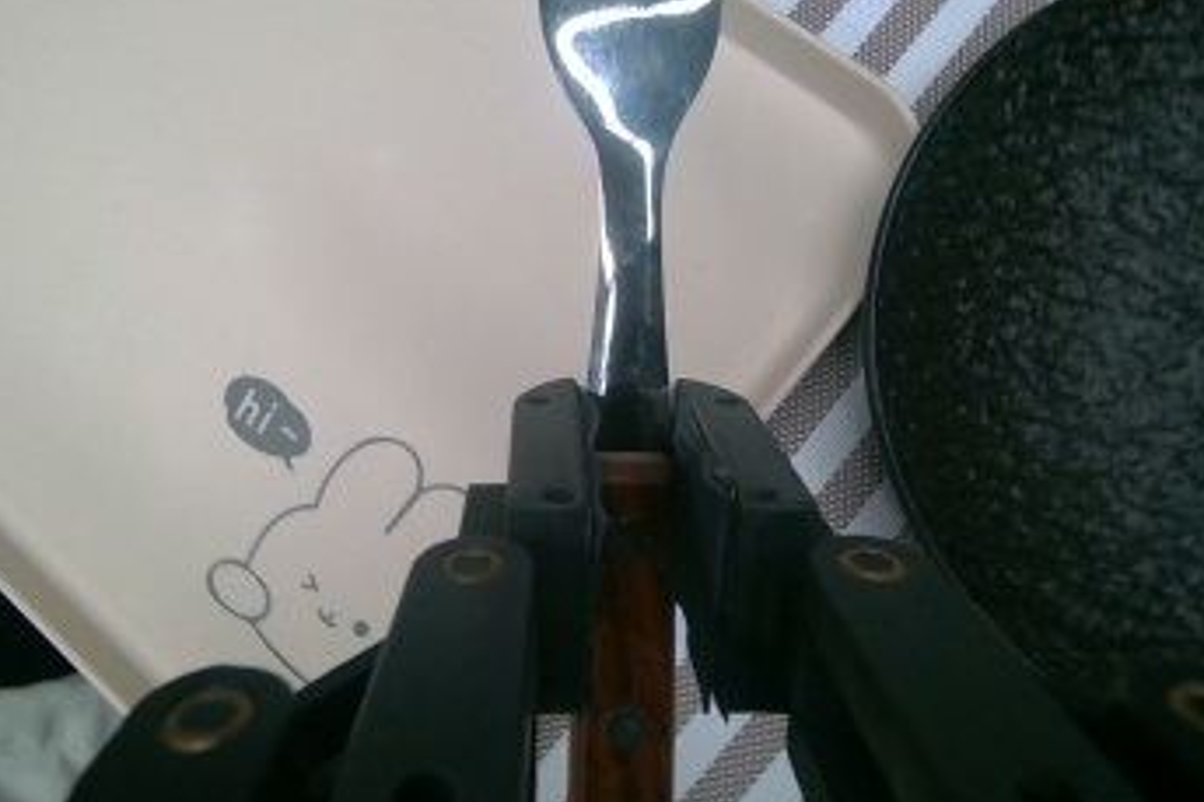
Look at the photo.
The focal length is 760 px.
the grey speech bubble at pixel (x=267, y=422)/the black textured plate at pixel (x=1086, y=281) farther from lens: the grey speech bubble
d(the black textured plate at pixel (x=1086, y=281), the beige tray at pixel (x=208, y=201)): 25 cm
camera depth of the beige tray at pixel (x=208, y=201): 24 cm
